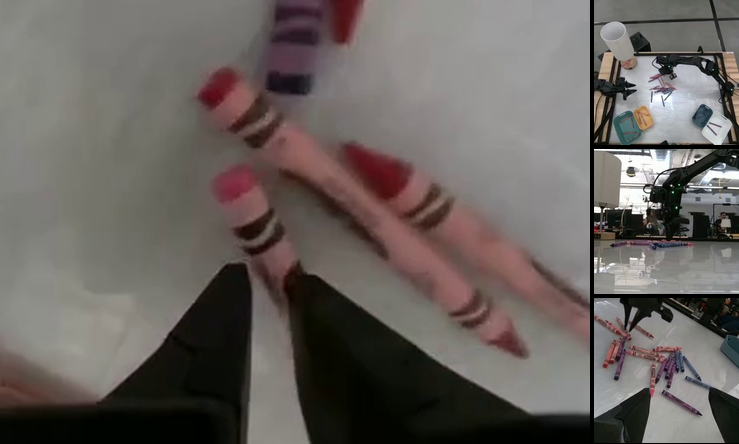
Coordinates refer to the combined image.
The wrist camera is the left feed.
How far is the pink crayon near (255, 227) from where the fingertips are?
approximately 14 mm

